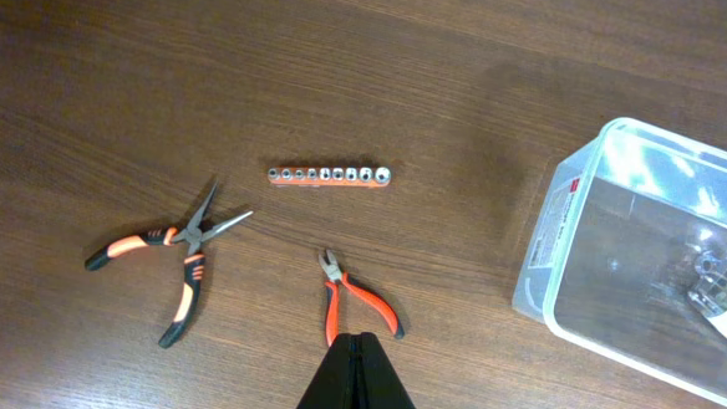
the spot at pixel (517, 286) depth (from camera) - 398 millimetres
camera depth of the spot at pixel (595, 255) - 406 millimetres
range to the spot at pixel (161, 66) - 432 millimetres
